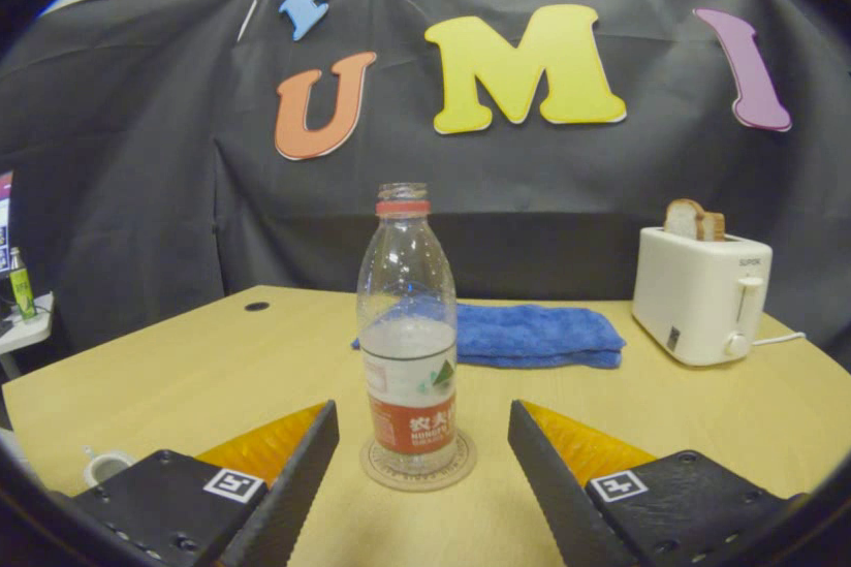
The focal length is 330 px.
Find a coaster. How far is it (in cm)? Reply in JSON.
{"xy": [417, 483], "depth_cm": 19.4}
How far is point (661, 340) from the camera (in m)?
0.35
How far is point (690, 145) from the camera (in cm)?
36.7
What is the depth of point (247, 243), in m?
0.84
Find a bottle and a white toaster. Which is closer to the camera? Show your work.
Bottle: at (404, 289), depth ~ 17.3 cm
White toaster: at (701, 279), depth ~ 26.8 cm
Comparison: 17.3 < 26.8
Closer: bottle
